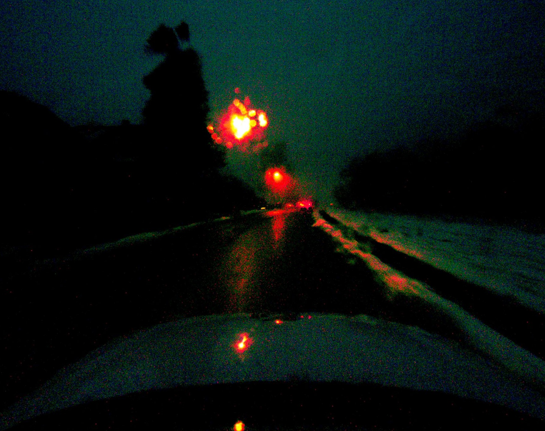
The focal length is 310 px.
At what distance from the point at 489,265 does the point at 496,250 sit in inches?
90.7

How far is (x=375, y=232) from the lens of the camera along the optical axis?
35.3 feet

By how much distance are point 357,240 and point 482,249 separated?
11.1 feet

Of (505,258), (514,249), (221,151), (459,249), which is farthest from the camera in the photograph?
(221,151)

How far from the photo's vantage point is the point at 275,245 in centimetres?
967

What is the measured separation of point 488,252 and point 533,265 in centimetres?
150

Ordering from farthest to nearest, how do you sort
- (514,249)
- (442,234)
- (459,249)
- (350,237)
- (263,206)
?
(263,206) → (442,234) → (350,237) → (514,249) → (459,249)

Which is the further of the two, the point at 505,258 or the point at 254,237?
the point at 254,237

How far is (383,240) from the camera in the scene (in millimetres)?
9328

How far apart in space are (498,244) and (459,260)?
11.9 feet

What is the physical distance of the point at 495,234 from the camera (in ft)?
40.6

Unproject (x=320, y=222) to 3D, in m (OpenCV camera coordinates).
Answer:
(2.58, 0.33, 16.45)

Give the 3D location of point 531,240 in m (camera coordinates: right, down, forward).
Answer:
(8.72, 0.82, 10.40)

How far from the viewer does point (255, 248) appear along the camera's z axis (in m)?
9.22

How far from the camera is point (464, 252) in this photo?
21.3 ft

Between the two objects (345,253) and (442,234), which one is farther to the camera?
(442,234)

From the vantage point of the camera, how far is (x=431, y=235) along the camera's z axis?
33.2 ft

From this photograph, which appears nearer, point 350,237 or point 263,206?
point 350,237

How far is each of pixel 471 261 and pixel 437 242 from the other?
299cm

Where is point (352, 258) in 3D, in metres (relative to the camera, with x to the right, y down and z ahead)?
(1.84, 0.97, 7.13)

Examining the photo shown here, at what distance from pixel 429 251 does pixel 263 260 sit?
3830 mm

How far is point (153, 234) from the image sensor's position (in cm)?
1239

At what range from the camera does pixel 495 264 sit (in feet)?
17.8
